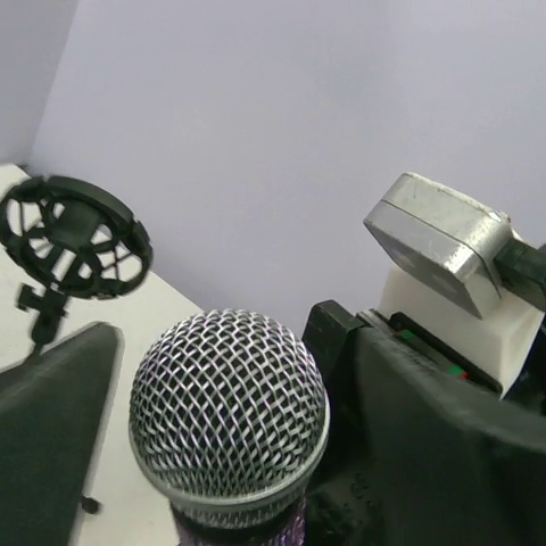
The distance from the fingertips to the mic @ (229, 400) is 4 centimeters.
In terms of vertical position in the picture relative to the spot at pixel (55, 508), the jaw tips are further up.
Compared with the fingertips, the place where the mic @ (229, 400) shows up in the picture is lower.
